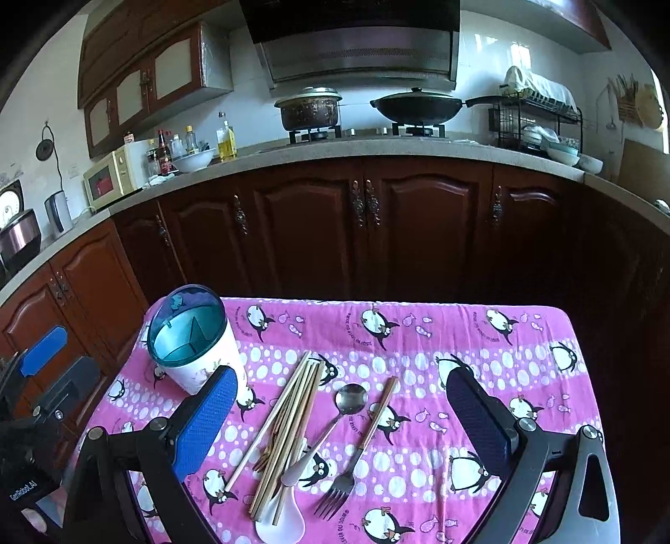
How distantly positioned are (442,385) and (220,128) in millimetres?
1305

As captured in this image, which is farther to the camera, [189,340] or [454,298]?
[454,298]

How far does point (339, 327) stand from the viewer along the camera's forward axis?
0.379m

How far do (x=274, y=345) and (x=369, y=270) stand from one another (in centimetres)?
54.0

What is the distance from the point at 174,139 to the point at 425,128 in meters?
1.154

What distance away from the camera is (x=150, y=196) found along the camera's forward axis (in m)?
0.765

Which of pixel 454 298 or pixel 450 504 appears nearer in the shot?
pixel 450 504

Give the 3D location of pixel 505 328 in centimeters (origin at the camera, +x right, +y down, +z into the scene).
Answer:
(25.0, 4.6, 32.4)

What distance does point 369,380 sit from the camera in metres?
0.336

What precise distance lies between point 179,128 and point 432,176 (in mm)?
1432

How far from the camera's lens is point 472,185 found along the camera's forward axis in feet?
2.094

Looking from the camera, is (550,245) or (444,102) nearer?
(444,102)

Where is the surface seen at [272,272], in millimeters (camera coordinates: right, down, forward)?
(-240, -91, 925)

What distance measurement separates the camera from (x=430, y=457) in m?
0.235

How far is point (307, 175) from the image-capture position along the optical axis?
27.61 inches

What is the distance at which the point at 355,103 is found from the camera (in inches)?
37.70

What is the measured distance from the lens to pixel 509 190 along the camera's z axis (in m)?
0.615

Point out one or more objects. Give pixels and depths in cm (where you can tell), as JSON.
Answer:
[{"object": "fork", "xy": [356, 456], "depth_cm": 25.0}, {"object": "pot", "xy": [310, 107], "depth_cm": 70.3}, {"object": "pink penguin tablecloth", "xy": [419, 347], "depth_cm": 34.6}, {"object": "metal spoon", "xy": [346, 408], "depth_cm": 30.4}, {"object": "white spoon", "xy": [285, 523]}, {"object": "microwave", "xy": [113, 174]}]
